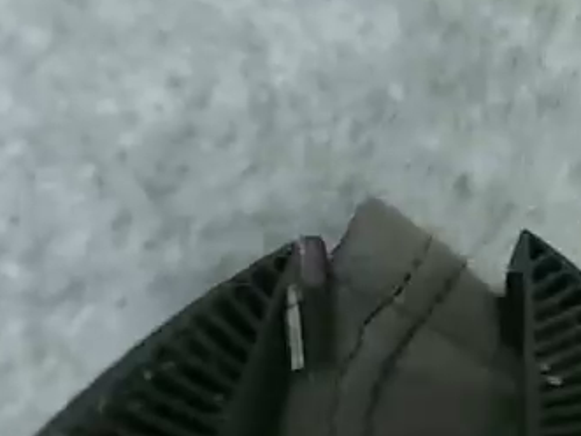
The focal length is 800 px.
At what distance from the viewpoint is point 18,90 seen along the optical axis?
0.366ft

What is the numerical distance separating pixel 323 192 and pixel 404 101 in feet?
0.069

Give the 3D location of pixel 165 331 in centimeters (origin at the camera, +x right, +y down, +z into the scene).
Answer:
(-1.6, 1.5, 10.8)

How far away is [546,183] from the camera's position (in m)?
0.142

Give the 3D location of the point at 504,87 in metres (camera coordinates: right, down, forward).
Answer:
(0.038, -0.023, 0.138)

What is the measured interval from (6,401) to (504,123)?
8.9 centimetres

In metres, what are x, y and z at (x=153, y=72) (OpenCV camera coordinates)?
(-0.020, -0.021, 0.117)

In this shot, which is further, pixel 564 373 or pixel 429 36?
pixel 429 36

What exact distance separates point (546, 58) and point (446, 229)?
0.122 feet

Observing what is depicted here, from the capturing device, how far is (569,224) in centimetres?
14.3

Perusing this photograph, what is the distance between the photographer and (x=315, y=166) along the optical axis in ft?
0.420

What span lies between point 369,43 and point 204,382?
6.1cm

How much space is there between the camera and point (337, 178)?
12.9 cm

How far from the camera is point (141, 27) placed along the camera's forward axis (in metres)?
0.116

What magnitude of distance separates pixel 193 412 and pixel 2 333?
1.31 inches

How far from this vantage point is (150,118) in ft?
0.384

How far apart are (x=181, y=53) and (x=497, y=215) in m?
0.061

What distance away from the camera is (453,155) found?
0.136 metres

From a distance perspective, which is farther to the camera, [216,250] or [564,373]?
[216,250]

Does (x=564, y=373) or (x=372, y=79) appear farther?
(x=372, y=79)

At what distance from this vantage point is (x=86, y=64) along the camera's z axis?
114mm
